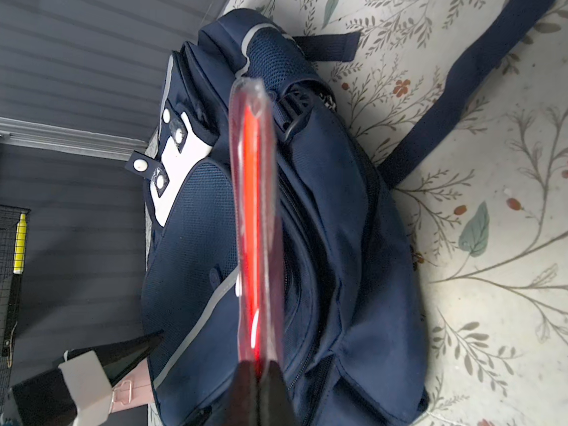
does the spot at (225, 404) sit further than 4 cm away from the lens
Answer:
yep
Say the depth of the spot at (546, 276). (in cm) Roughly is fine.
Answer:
20 cm
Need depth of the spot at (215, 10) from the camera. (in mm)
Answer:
605 mm
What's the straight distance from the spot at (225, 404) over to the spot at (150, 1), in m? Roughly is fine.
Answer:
0.66 m
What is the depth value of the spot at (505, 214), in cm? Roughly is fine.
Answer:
21 cm
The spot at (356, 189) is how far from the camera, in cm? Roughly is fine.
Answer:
23 cm
